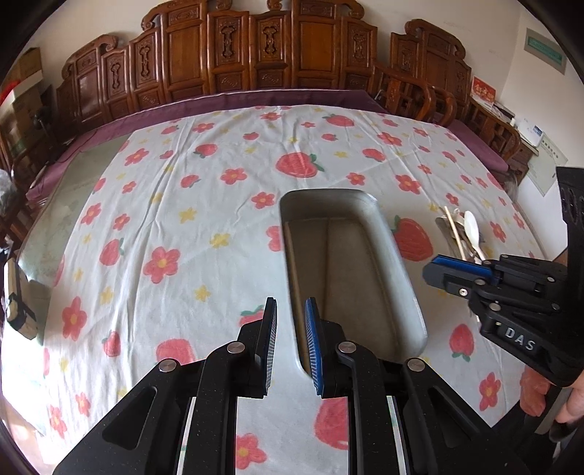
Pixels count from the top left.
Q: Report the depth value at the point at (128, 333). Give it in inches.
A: About 8.0 inches
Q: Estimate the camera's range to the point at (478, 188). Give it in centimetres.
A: About 40.5 centimetres
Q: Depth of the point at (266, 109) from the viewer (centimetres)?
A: About 52.6 centimetres
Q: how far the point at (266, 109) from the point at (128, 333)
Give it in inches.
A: About 23.3 inches
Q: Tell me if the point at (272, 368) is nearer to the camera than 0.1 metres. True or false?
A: False
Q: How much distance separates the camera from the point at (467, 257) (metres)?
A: About 0.284 metres
